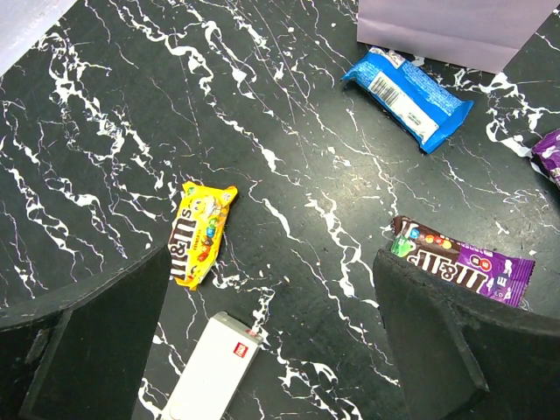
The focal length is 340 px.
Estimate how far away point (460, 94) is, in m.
0.352
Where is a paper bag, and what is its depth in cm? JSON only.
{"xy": [475, 34], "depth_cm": 30.4}
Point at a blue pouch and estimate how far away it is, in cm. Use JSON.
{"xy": [430, 113], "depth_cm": 33.8}
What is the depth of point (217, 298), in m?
0.380
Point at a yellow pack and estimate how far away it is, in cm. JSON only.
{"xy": [197, 231], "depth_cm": 36.6}
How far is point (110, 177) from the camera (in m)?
0.423
